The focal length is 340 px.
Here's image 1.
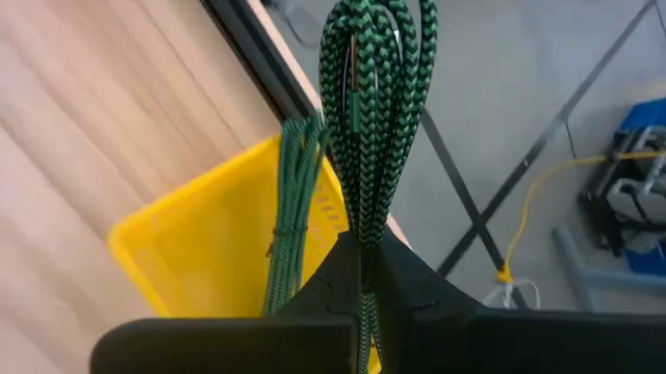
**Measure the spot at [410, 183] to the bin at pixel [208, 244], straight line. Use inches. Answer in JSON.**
{"answer_in": 52}

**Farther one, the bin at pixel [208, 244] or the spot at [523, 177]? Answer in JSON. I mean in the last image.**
{"answer": "spot at [523, 177]"}

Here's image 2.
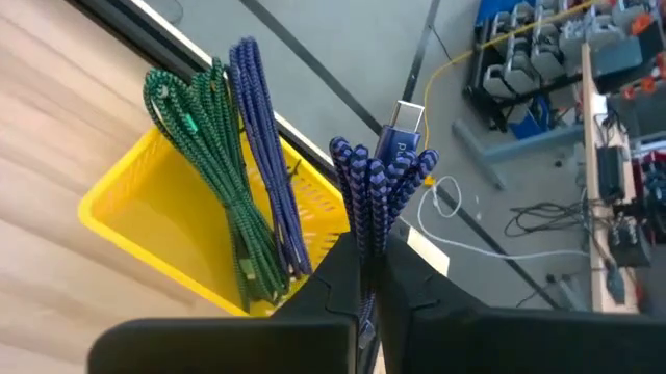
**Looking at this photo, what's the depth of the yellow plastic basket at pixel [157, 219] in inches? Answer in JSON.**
{"answer_in": 9}

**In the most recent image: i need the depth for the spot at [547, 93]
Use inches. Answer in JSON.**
{"answer_in": 88}

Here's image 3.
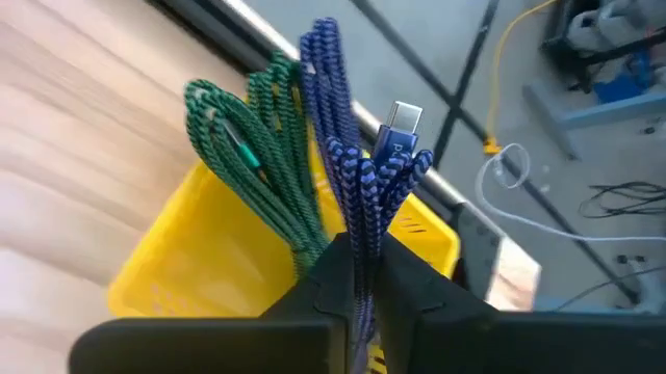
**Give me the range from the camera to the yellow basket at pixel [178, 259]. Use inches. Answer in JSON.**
{"answer_in": 7}

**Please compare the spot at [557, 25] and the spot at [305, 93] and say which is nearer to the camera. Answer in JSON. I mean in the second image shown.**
{"answer": "spot at [305, 93]"}

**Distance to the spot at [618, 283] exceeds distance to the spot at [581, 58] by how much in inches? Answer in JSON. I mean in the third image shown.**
{"answer_in": 15}

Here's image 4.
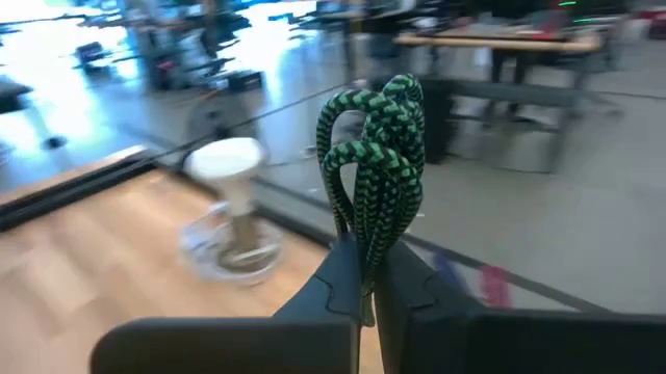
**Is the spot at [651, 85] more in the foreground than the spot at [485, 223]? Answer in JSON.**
{"answer": false}

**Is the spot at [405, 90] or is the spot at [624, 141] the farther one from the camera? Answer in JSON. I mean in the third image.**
{"answer": "spot at [624, 141]"}

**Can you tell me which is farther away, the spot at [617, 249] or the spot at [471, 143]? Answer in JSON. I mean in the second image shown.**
{"answer": "spot at [471, 143]"}

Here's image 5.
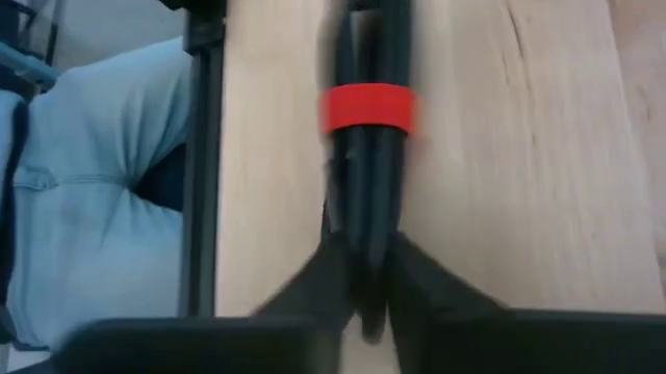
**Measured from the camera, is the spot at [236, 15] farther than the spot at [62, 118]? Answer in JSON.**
{"answer": false}

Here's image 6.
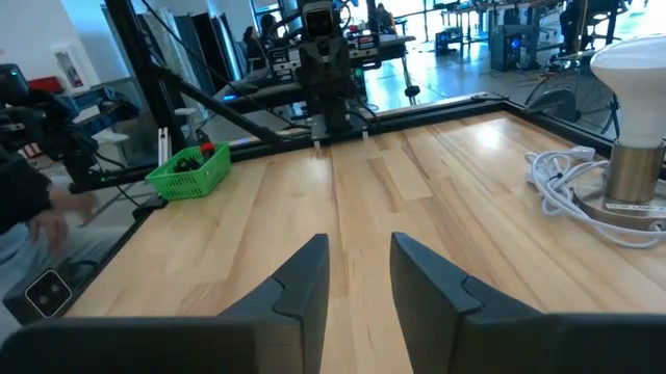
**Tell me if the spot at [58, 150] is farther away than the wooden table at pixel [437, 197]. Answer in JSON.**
{"answer": true}

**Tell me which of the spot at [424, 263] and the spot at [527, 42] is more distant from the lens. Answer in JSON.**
{"answer": "spot at [527, 42]"}

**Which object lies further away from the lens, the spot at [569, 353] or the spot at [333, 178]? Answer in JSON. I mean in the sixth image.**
{"answer": "spot at [333, 178]"}

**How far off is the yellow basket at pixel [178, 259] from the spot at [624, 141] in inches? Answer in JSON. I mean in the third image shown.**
{"answer_in": 143}

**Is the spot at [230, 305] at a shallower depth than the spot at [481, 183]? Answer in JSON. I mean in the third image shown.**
{"answer": true}

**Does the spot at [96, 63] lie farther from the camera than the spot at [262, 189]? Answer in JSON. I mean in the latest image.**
{"answer": true}

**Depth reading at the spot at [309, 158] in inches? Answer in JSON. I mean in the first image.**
{"answer_in": 7}

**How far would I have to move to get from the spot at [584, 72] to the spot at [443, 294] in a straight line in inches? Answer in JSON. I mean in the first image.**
{"answer_in": 118}

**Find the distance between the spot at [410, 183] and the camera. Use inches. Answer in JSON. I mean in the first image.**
{"answer_in": 57}

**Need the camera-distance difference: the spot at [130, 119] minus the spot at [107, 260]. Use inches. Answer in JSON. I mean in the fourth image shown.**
{"answer_in": 134}

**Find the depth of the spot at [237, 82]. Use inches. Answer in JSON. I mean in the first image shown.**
{"answer_in": 9}

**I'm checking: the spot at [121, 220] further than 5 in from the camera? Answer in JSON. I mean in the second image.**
{"answer": true}

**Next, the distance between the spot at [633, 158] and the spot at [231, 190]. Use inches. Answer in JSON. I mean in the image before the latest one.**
{"answer_in": 6}

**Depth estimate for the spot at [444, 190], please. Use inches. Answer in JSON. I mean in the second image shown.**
{"answer_in": 81}

